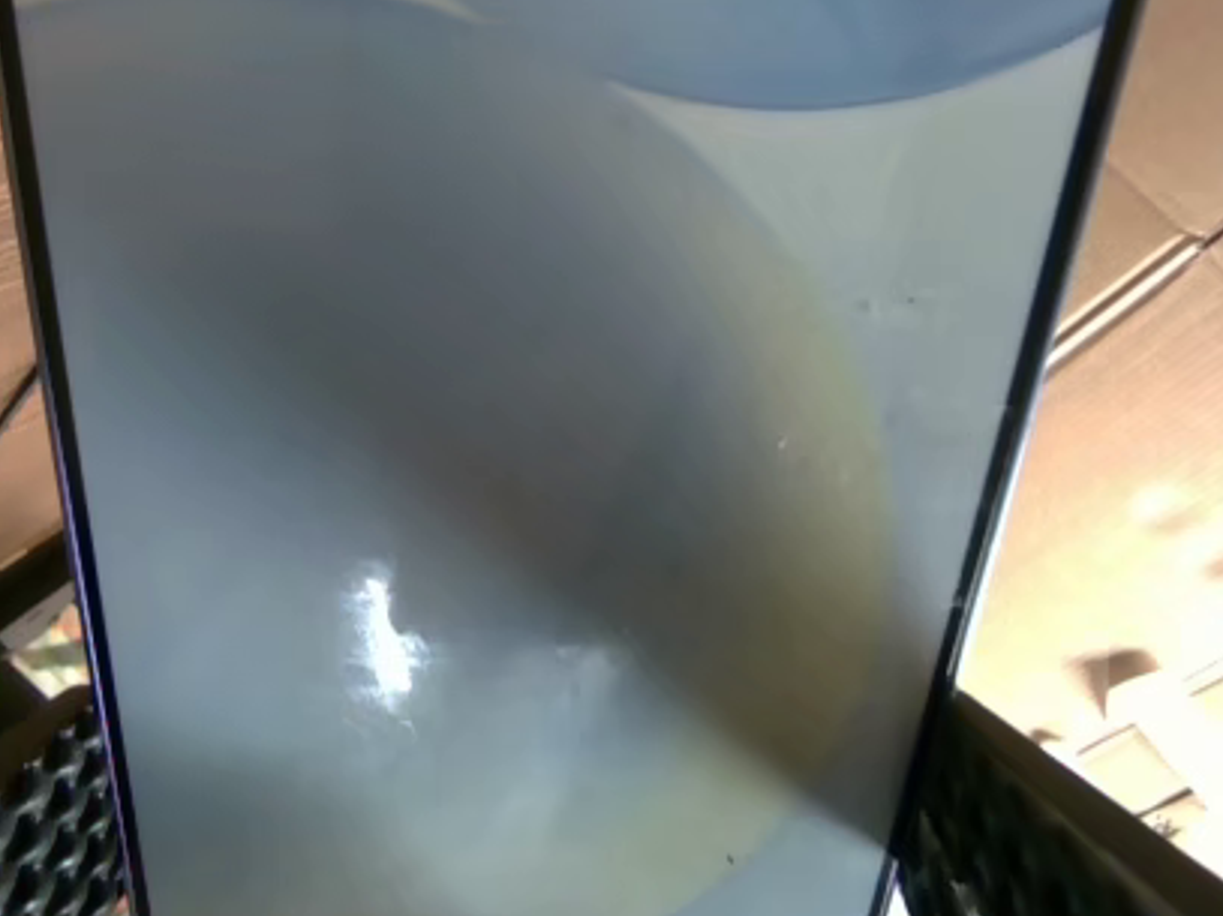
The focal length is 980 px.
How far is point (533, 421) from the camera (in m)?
0.075
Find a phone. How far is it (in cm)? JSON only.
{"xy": [554, 166], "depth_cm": 6.7}
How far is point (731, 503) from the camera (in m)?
0.076
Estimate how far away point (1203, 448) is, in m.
0.794
